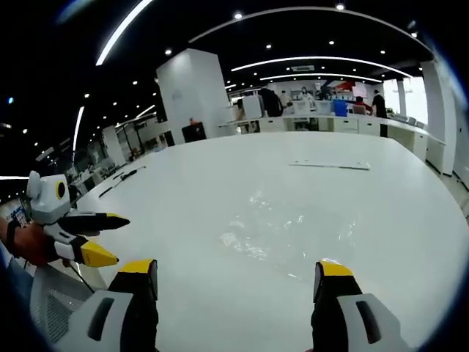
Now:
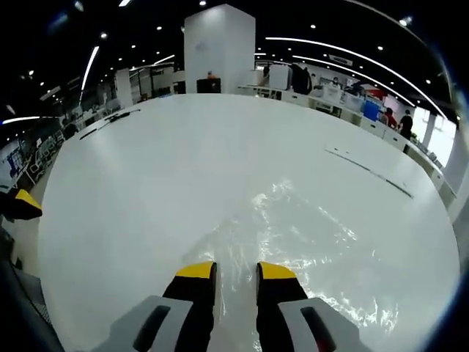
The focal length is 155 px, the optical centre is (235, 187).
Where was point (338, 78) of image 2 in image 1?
[306, 87]
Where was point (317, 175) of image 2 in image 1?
[281, 182]
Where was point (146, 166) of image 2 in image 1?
[178, 203]
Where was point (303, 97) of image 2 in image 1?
[278, 119]
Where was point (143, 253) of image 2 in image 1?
[195, 239]
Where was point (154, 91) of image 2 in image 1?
[142, 144]
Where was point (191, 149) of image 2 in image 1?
[202, 188]
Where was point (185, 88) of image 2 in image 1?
[172, 138]
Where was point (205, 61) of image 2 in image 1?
[184, 108]
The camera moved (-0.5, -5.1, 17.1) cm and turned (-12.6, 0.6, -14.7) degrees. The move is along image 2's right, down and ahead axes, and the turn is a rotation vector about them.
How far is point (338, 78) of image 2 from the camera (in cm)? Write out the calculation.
Match in image 1: (306, 87)
Lens distortion: too large to triangulate
Depth by eye ≈ 353.1 cm
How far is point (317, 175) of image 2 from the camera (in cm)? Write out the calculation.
Match in image 1: (281, 182)
Lens distortion: too large to triangulate
Depth by eye ≈ 23.5 cm
